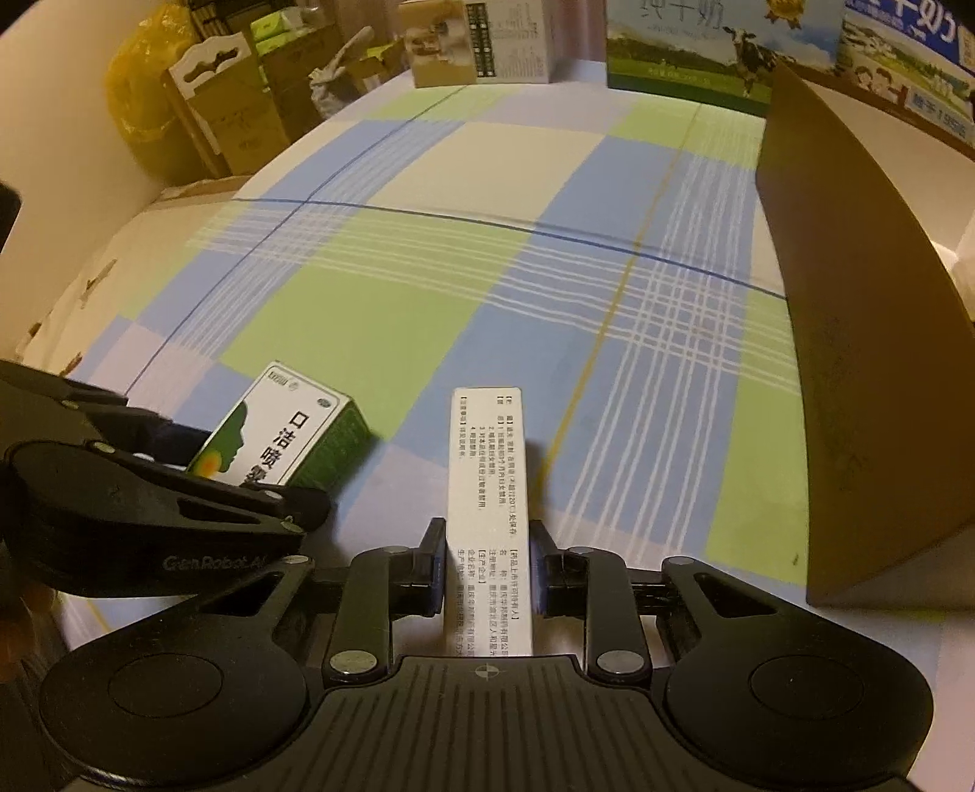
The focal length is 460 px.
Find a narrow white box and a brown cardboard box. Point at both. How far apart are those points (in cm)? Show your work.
Narrow white box: at (487, 487), depth ~ 13.4 cm
Brown cardboard box: at (854, 365), depth ~ 13.6 cm
Difference across the image ~ 15.1 cm
Depth difference = 13.6 - 13.4 = 0.2 cm
Distance = sqrt(difference across the image**2 + depth difference**2) = sqrt(15.1**2 + 0.2**2) = 15.1 cm
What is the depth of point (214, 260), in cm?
32.8
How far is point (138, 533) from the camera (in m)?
0.073
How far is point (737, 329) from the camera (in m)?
0.219
